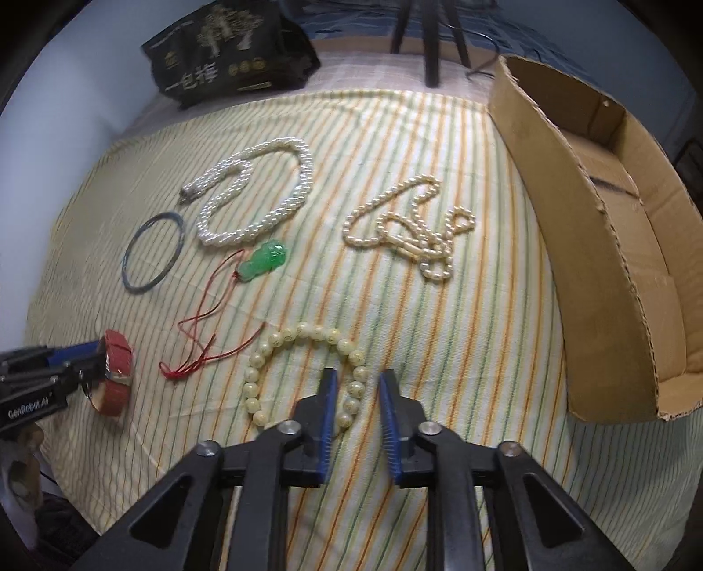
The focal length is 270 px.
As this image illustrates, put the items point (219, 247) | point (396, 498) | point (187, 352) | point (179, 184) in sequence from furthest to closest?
point (179, 184)
point (219, 247)
point (187, 352)
point (396, 498)

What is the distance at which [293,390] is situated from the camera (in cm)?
12.2

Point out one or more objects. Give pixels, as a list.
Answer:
- cream bead bracelet (303, 364)
- thin pearl necklace (413, 232)
- open cardboard box (615, 245)
- black printed bag (229, 52)

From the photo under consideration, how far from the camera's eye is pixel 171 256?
0.160m

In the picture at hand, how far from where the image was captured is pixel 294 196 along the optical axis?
15.5 cm

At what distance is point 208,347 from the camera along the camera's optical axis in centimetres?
13.3

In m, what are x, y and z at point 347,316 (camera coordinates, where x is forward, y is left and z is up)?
(0.130, 0.003, -0.005)

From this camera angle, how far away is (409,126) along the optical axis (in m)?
0.172

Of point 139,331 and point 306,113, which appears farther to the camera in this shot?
point 306,113

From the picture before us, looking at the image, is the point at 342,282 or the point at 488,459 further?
the point at 342,282

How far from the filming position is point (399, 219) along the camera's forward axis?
0.144 meters

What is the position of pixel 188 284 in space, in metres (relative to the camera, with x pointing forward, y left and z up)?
(0.149, 0.106, 0.013)

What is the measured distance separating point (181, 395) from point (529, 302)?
199mm

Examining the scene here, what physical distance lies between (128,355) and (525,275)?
24.7 cm

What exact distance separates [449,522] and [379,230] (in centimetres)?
13.1

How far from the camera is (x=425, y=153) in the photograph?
16.1 cm

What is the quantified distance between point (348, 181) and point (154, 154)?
0.839ft

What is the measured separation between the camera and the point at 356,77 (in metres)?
0.219
